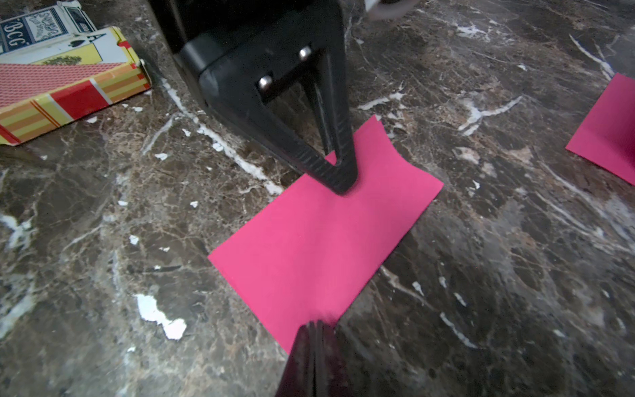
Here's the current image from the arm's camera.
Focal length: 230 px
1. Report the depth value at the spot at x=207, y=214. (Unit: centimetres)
12.8 cm from the camera.
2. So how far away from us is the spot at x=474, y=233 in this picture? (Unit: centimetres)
Approximately 12.7 cm.
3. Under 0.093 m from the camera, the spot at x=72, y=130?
no
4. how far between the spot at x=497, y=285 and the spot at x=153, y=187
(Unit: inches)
Roughly 7.7 in in a straight line.
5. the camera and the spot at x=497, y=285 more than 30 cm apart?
no
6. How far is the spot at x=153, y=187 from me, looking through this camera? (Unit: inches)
Maybe 5.3 in.
